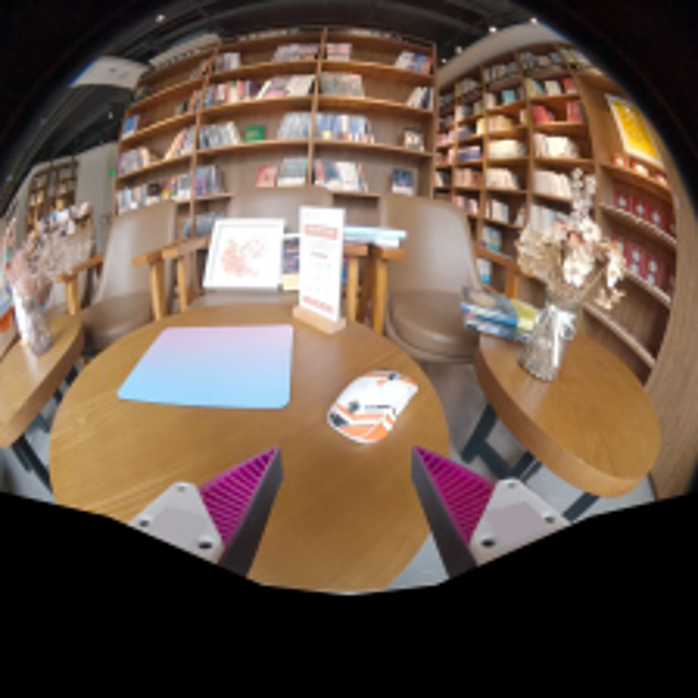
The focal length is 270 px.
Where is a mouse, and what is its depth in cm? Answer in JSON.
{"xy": [366, 409], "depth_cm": 27.5}
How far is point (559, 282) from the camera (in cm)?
32.1
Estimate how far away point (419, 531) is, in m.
0.190
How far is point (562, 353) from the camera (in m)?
0.362
